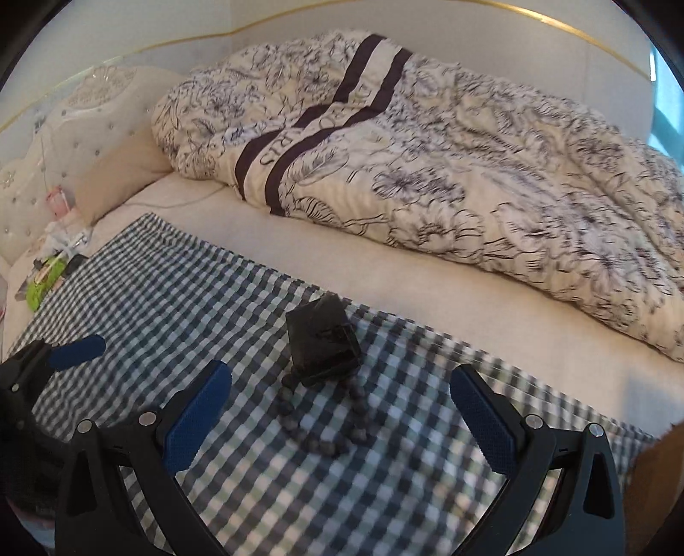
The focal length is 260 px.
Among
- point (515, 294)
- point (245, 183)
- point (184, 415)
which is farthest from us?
point (245, 183)

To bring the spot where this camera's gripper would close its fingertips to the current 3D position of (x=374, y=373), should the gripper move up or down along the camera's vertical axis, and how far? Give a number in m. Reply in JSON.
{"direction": "down", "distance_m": 0.033}

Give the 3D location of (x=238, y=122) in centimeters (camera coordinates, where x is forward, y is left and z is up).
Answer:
(53.6, 26.1, 41.5)

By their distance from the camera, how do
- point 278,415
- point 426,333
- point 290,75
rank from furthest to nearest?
point 290,75 → point 426,333 → point 278,415

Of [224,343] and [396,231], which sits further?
[396,231]

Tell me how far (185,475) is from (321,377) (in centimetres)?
13.9

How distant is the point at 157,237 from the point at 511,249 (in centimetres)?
50.4

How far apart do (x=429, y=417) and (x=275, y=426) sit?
11.5 centimetres

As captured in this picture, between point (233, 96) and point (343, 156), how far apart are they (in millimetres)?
455

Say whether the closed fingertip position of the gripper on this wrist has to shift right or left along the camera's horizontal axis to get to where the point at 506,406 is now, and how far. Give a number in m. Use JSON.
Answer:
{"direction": "right", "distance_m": 0.057}

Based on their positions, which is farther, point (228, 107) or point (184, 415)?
point (228, 107)

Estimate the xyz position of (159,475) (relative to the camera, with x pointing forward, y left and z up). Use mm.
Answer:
(41, 46, -48)

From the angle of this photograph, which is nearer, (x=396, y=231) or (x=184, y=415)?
(x=184, y=415)

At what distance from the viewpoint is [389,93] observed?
500 millimetres

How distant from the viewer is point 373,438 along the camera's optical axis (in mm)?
168

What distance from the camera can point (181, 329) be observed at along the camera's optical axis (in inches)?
9.44

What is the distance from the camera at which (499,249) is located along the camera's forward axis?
9.54 inches

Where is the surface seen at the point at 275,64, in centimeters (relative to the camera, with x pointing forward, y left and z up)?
(51.5, 18.0, 61.1)

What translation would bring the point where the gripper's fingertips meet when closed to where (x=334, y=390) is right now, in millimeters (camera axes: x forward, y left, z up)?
(68, 6, -45)

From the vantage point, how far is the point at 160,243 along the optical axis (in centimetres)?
35.0

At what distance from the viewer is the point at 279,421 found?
0.582ft

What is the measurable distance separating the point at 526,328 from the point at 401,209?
0.624 feet

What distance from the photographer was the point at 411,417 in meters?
0.18

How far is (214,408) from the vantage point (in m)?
0.09

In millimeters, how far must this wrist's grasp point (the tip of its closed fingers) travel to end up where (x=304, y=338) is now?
67

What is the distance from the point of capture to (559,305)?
236 millimetres

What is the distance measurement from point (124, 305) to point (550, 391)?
478 millimetres
